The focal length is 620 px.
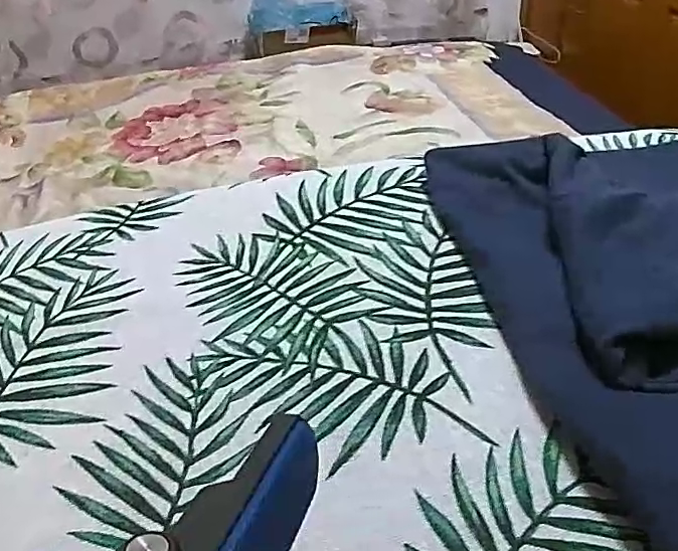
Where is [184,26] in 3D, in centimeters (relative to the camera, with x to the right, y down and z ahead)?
(-54.1, -79.2, 189.4)

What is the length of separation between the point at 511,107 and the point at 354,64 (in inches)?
15.19

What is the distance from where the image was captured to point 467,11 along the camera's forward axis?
6.755ft

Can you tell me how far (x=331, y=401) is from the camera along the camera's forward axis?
23.6 cm

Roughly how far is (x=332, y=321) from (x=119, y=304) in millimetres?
104

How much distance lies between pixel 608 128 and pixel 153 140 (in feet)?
2.684

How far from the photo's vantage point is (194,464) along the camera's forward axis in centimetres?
21.4

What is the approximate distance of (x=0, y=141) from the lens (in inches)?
42.67

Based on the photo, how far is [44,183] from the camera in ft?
3.066

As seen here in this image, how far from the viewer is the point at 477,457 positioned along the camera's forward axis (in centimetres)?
20.9

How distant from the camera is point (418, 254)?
0.307 metres

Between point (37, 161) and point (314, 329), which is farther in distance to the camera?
point (37, 161)

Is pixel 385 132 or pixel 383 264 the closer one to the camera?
pixel 383 264

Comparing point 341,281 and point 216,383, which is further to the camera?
point 341,281

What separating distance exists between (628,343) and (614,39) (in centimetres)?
178.7

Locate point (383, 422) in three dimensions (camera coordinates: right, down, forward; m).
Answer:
(0.015, 0.054, 0.226)

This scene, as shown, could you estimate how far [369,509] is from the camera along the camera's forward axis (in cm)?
19.7

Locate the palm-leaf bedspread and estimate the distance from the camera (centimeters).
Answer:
(135, 359), 25.8 centimeters
